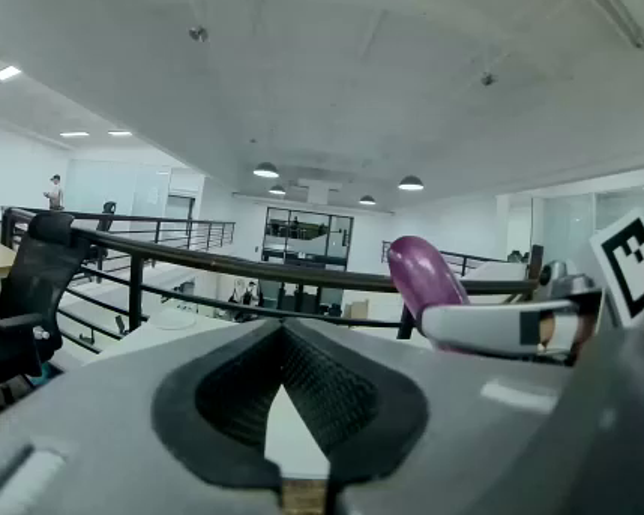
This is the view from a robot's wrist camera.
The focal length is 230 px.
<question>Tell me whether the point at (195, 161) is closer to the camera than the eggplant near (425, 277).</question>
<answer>No.</answer>
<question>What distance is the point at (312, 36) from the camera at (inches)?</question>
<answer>84.1 inches.</answer>
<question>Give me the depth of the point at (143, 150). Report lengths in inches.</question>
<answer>174.1 inches.</answer>
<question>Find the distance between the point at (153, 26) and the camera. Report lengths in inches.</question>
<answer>52.1 inches.</answer>
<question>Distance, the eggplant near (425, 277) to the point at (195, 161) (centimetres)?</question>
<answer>506.7 centimetres.</answer>
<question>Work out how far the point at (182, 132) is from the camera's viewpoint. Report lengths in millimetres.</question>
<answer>3081 millimetres.</answer>
